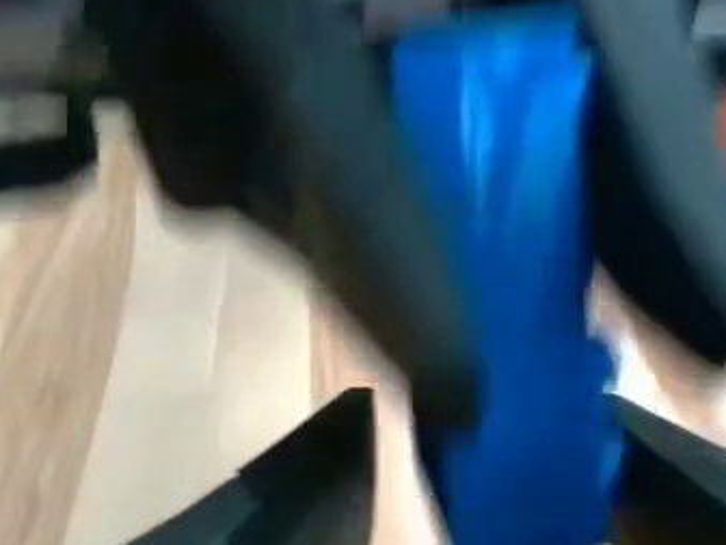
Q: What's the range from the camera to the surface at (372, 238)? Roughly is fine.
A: 7 centimeters.
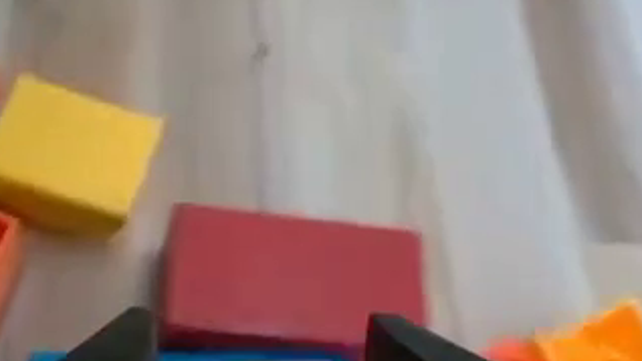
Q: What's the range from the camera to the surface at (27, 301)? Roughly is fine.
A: 15 centimeters.
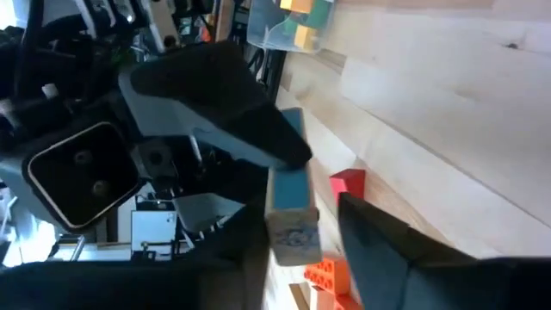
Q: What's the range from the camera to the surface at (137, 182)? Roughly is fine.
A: 16 centimeters.
